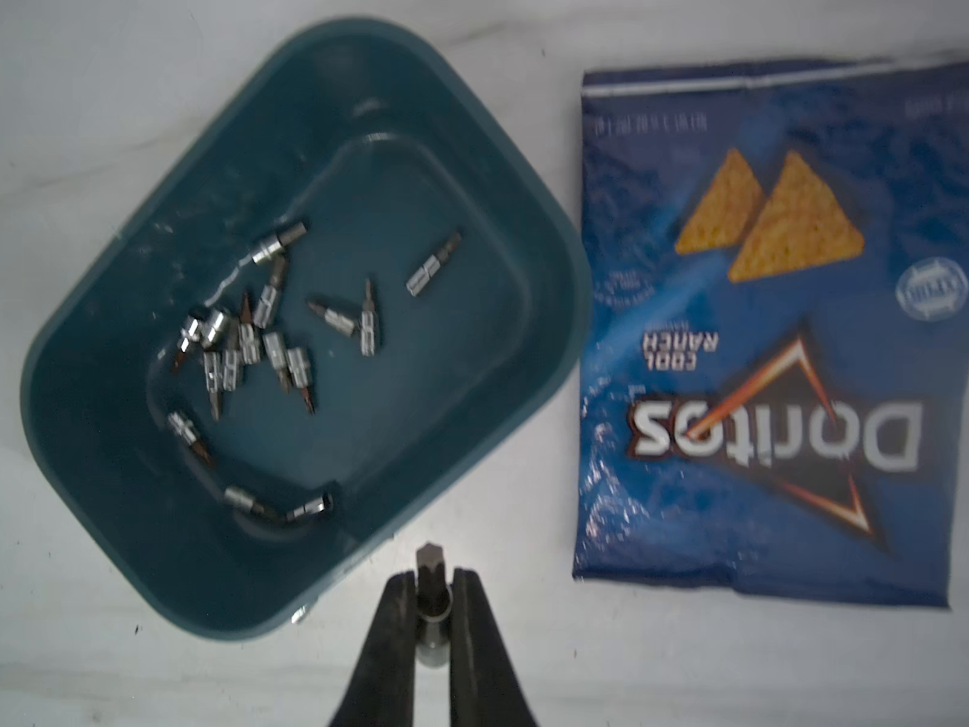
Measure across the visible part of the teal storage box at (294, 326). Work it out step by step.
True size ≈ 23.9 cm
Edges: (76, 515), (510, 141)
Size in the image = √((510 - 76)² + (515 - 141)²) = 573 px
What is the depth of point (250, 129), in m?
0.16
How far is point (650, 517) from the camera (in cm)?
20.4
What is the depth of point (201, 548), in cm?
21.6
